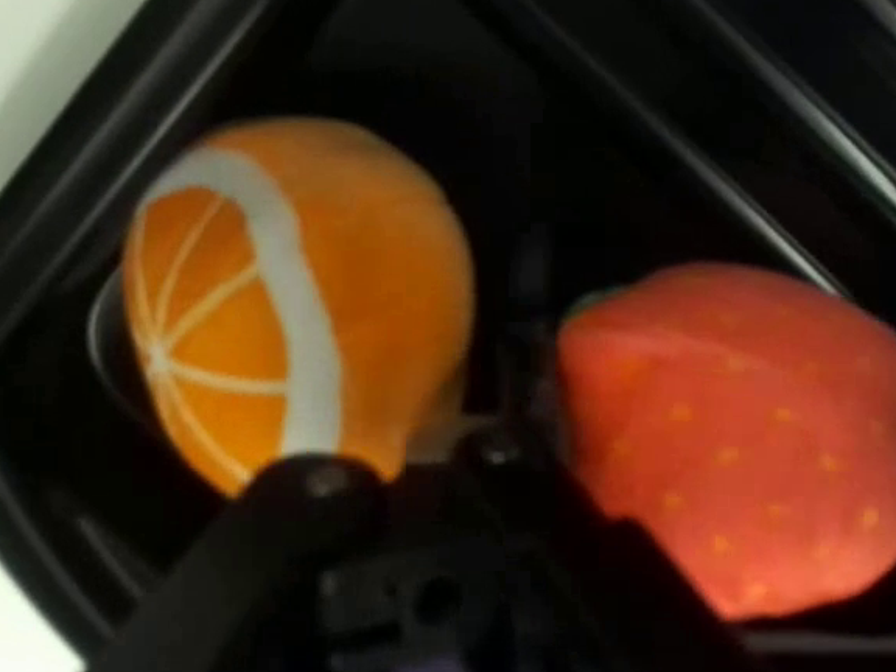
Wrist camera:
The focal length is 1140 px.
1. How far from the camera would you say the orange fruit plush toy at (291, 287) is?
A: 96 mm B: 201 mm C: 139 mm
C
